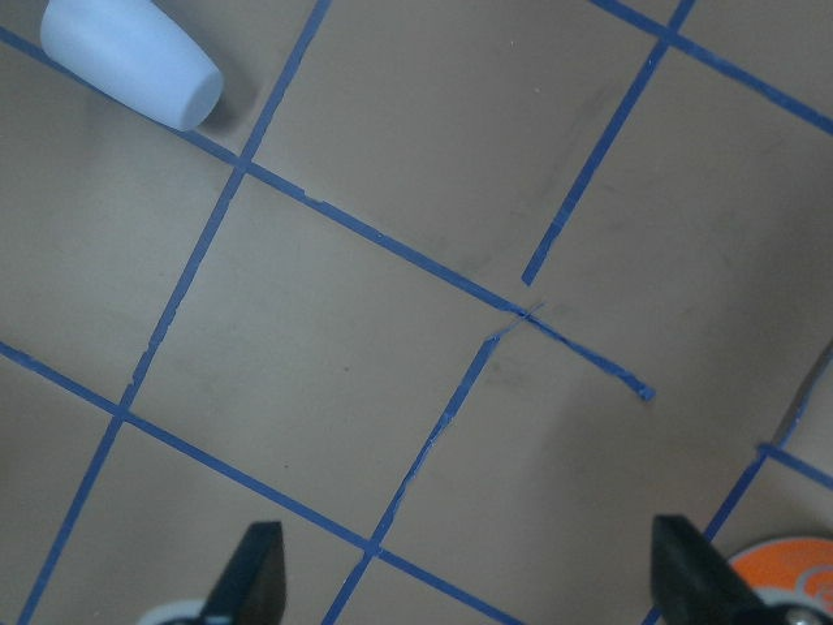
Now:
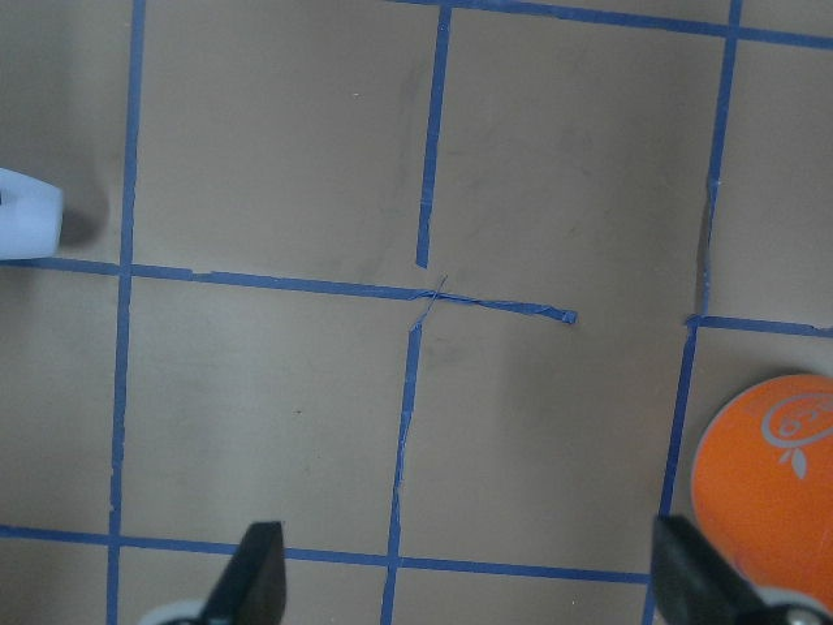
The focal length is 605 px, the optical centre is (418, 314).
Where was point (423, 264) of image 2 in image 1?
[527, 281]
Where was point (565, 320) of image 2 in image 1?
[641, 394]
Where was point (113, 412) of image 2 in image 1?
[173, 293]
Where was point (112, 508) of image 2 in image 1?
[132, 382]
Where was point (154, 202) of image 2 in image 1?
[298, 111]
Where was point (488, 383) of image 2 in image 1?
[539, 422]
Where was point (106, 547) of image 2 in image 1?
[110, 416]
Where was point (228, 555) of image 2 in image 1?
[220, 474]
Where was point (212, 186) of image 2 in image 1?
[360, 119]
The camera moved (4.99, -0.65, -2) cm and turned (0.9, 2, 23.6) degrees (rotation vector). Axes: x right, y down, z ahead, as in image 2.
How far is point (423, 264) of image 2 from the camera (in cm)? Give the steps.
In image 1: (527, 281)
Lens distortion: small
With the camera's turn undone = (527, 281) rotated by (-0.9, -2, -23.6) degrees = (486, 254)
Disparity in x = 486 - 423 = 63 px
Pixels from centre = 486 - 418 = 68 px
Depth = (focal length · move right - pixels from centre · move ahead) / disparity = (605 · 4.99 - 68 · (-2)) / 63 = (3018.95 - (-136)) / 63 = 3154.95 / 63 = 50.1 cm
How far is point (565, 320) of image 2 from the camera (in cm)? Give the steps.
In image 1: (641, 394)
Lens distortion: small
With the camera's turn undone = (641, 394) rotated by (-0.9, -2, -23.6) degrees = (633, 312)
Disparity in x = 633 - 565 = 68 px
Pixels from centre = 633 - 418 = 215 px
Depth = (focal length · move right - pixels from centre · move ahead) / disparity = (605 · 4.99 - 215 · (-2)) / 68 = (3018.95 - (-430)) / 68 = 3448.95 / 68 = 50.7 cm
